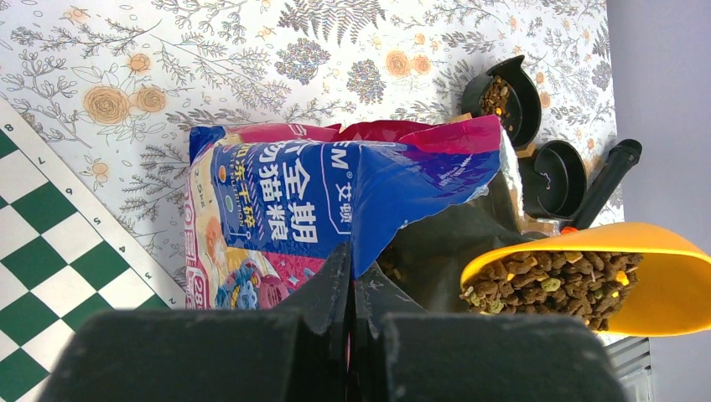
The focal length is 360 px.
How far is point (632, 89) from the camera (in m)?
0.711
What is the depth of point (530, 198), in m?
0.573
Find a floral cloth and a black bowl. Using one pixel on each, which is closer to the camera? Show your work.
Floral cloth: at (124, 70), depth ~ 37.2 cm
Black bowl: at (554, 177), depth ~ 60.5 cm
Compare the depths: 37.2 < 60.5
Answer: floral cloth
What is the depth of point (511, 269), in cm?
17.7
